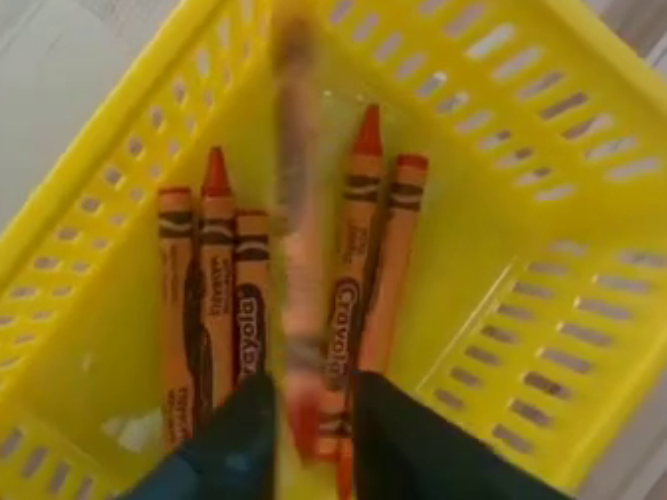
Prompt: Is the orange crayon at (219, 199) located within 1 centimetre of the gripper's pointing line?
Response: No

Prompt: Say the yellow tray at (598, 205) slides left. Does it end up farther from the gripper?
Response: No

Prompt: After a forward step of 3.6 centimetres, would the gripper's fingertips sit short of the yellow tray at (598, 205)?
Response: Yes

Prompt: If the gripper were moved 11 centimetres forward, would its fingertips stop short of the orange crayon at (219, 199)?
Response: No

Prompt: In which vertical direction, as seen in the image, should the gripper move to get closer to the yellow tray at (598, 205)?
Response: Up

